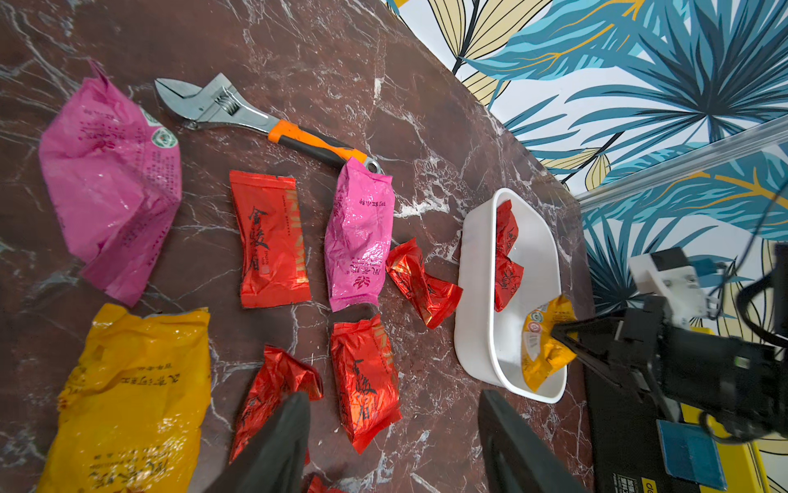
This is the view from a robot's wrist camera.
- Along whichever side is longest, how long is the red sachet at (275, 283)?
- Around 10.6 cm.
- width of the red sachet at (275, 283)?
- Around 4.7 cm.
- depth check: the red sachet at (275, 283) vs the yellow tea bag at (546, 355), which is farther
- The yellow tea bag.
